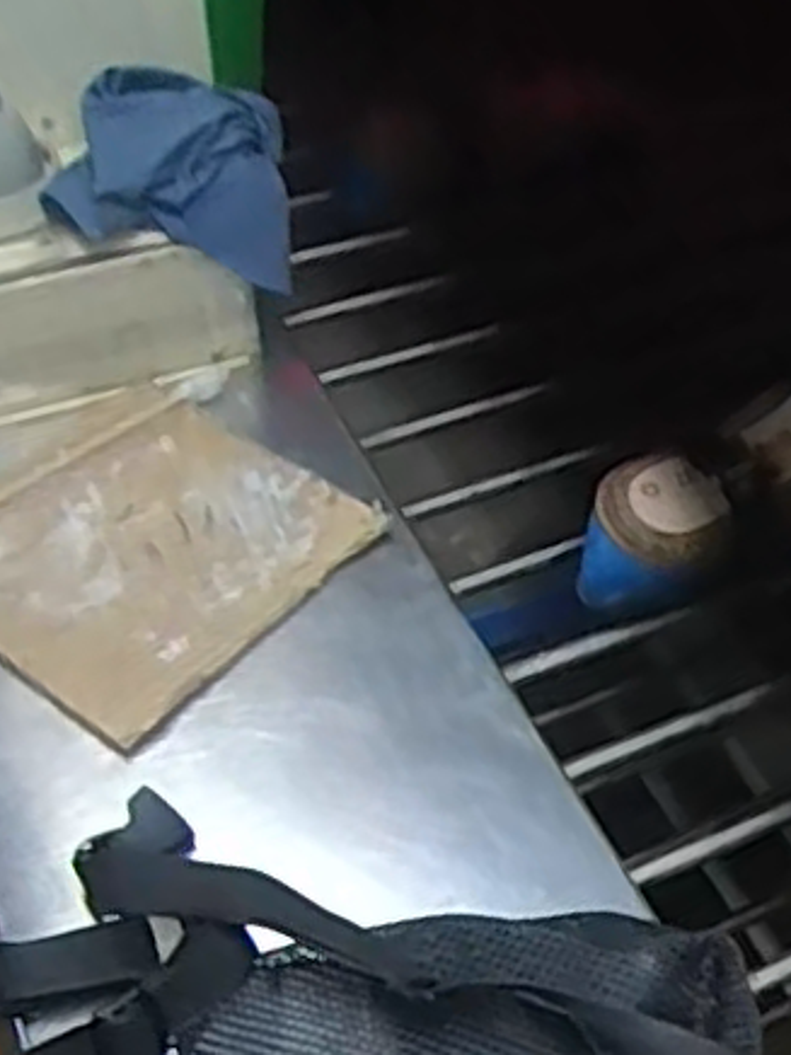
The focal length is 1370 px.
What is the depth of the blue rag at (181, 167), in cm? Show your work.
Endpoints: (42, 191), (290, 261)
True size ≈ 13.5 cm
Size in the image = √((290 - 42)² + (261 - 191)²) = 258 px
Distance from the camera = focal length · true size / size in the image = 1370 · 13.5 / 258 = 71.7 cm
